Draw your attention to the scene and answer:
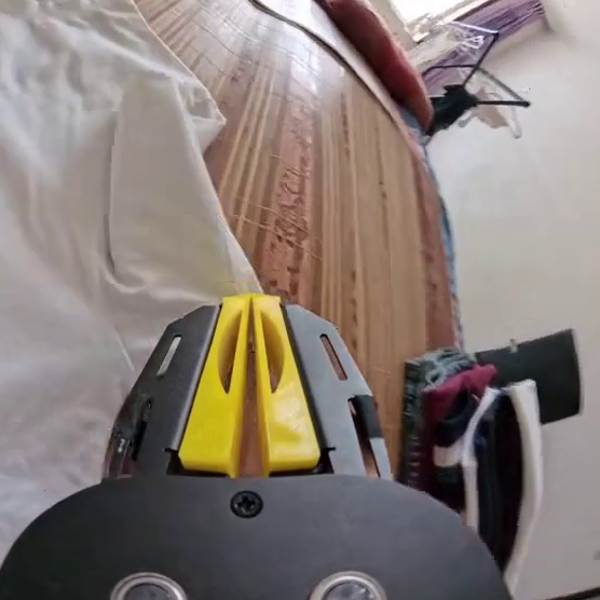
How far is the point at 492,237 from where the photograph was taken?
8.832 feet

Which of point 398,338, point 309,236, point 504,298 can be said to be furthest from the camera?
point 504,298

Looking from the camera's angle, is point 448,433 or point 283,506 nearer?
point 283,506

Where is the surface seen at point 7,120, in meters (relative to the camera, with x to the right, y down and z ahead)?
(-0.208, -0.125, 0.125)

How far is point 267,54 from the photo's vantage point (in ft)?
1.328

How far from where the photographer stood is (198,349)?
8.8cm

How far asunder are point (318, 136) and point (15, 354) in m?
0.455

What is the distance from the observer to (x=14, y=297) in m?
0.130

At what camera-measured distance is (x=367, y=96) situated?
68.9 centimetres

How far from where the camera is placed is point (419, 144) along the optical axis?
3.518 feet

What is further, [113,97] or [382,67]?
[382,67]

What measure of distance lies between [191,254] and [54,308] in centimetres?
11.2

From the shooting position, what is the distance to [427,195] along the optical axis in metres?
0.854

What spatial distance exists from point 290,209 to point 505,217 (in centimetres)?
319.0

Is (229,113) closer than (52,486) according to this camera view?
No

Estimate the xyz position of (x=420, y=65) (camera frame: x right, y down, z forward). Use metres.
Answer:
(1.349, -2.328, 2.436)

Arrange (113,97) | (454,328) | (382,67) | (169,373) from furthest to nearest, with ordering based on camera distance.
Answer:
(382,67) > (454,328) > (113,97) > (169,373)

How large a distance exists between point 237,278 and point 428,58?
350.3 cm

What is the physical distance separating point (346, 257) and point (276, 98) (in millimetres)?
250

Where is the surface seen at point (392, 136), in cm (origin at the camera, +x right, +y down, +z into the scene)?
(26.5, -43.2, 73.9)

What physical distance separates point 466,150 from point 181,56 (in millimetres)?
3817

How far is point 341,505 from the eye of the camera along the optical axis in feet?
0.163

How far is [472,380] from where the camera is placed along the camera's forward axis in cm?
42.6
